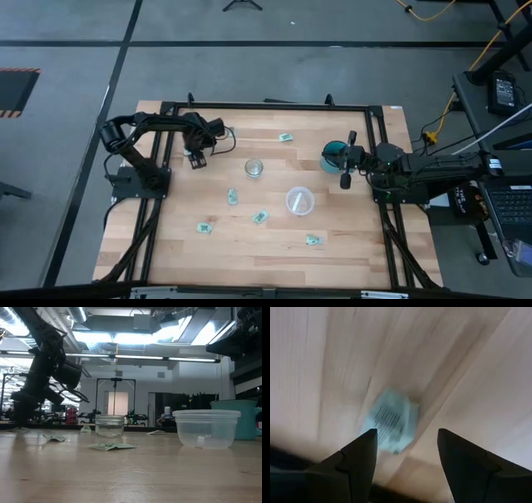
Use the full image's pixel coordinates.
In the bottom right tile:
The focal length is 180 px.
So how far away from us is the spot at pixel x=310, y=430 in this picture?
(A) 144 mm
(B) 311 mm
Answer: (A) 144 mm
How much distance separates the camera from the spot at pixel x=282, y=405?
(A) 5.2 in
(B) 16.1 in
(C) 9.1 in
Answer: (A) 5.2 in
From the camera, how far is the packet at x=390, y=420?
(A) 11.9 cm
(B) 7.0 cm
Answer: (A) 11.9 cm
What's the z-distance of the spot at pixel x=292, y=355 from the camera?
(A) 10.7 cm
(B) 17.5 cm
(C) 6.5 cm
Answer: (A) 10.7 cm
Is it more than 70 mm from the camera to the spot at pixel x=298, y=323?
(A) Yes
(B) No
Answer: (A) Yes
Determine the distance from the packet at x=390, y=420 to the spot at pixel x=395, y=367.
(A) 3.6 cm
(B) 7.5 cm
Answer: (A) 3.6 cm
